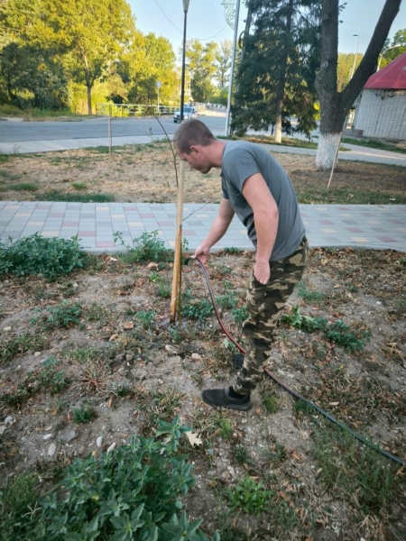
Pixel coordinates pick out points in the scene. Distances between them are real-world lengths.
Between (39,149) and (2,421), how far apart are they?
1138 cm

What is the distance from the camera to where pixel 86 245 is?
4570mm

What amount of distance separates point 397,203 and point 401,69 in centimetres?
2024

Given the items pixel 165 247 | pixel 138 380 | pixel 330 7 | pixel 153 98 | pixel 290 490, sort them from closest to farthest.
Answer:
pixel 290 490, pixel 138 380, pixel 165 247, pixel 330 7, pixel 153 98

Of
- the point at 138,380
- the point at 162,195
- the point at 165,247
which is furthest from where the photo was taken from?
the point at 162,195

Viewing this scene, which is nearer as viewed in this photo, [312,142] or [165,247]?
[165,247]

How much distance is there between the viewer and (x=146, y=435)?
2.13 m

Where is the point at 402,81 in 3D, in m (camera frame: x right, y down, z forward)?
(12.19, -11.53, 22.06)

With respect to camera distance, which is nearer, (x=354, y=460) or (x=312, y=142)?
(x=354, y=460)

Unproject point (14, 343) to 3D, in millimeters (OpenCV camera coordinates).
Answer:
(-1431, 559, 2750)

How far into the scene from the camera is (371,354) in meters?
3.01

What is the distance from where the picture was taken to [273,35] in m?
16.5

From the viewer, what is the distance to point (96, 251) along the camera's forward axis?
444 cm

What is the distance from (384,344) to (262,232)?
207 centimetres

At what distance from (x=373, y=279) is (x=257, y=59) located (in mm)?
16011

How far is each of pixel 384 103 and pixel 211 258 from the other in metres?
25.3

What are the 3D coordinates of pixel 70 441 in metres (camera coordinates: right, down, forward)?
(-0.76, 0.98, 2.08)

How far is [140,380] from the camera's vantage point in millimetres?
2533

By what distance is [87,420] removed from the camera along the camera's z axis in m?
2.20

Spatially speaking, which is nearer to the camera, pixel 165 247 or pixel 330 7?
pixel 165 247

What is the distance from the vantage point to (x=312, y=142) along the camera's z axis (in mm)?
22094

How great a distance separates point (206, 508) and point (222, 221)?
5.43 feet

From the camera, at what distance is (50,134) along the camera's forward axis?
1605 centimetres
